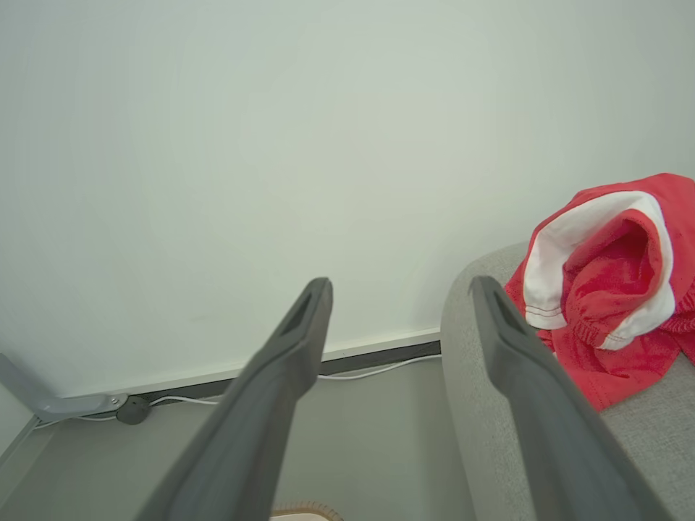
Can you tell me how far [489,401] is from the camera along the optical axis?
0.284 m

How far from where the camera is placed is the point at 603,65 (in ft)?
1.408

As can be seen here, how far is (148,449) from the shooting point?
700mm

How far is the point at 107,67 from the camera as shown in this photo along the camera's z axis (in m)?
0.473

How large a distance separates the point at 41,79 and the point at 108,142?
102 millimetres

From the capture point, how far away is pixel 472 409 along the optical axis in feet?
1.010

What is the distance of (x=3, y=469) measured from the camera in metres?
0.680

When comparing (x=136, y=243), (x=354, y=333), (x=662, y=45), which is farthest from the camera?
(x=354, y=333)

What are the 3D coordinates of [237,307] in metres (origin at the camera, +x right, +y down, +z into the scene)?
(-0.193, 0.085, 0.667)

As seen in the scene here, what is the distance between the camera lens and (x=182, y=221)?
583mm

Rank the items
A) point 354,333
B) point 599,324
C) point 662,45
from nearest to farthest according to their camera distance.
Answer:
1. point 599,324
2. point 662,45
3. point 354,333

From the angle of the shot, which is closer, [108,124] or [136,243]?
[108,124]

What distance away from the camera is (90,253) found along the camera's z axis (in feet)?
2.025

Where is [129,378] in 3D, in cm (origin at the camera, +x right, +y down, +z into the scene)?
(-43.6, 23.7, 76.4)

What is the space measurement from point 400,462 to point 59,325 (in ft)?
2.139

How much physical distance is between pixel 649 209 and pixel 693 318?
96mm

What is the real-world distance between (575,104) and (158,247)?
0.664 m

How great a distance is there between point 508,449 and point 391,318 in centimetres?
42.8

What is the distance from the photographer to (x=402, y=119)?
48.8cm

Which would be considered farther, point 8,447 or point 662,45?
point 8,447

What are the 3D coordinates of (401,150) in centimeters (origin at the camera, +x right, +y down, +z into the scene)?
(7.9, -15.9, 51.0)

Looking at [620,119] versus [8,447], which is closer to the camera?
[620,119]

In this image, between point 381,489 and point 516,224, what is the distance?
45.8cm
